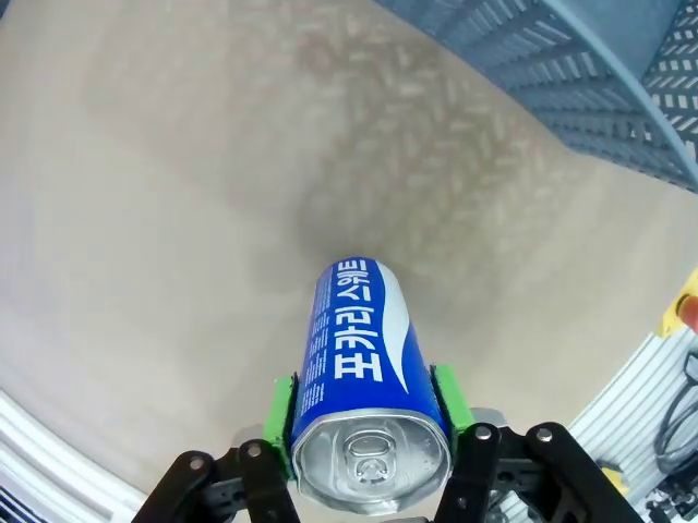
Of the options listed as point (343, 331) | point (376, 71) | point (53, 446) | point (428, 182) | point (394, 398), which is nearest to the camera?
point (394, 398)

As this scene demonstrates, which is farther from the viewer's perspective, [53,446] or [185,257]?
[53,446]

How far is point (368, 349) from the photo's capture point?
0.428ft

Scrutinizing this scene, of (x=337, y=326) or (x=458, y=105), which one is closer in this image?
(x=337, y=326)

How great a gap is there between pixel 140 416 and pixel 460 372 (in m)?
0.265

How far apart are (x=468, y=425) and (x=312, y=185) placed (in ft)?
0.537

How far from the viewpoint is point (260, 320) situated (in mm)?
256

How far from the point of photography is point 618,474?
1.634 ft

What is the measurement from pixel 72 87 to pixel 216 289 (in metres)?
0.178

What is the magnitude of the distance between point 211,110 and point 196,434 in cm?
24.8

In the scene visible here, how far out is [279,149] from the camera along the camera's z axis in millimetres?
217

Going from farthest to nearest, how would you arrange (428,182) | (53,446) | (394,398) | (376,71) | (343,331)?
(53,446)
(428,182)
(376,71)
(343,331)
(394,398)

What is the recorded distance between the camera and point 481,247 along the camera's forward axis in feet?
0.785

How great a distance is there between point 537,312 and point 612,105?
0.554ft

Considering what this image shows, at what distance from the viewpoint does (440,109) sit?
8.24 inches

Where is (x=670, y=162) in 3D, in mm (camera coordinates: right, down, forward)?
(120, -46, 113)

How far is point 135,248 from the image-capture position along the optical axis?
23.7 cm

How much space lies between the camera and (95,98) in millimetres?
199

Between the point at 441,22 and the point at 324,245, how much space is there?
14.4 cm

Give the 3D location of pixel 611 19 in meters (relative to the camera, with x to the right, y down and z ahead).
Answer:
(0.170, -0.176, 0.181)

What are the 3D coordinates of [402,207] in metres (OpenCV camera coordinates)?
(0.027, -0.045, 0.230)

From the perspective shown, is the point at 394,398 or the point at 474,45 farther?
the point at 474,45

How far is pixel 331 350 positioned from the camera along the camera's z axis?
0.442 feet
